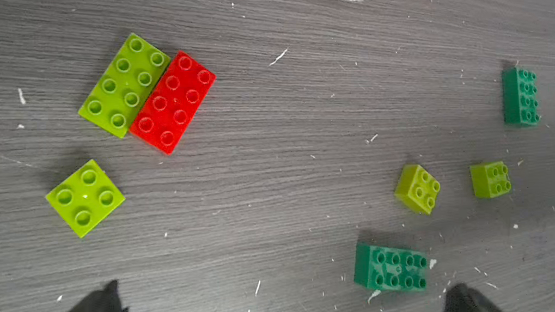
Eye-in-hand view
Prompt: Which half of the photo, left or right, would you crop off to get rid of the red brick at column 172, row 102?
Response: Left

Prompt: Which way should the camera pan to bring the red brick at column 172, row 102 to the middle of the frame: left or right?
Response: Left

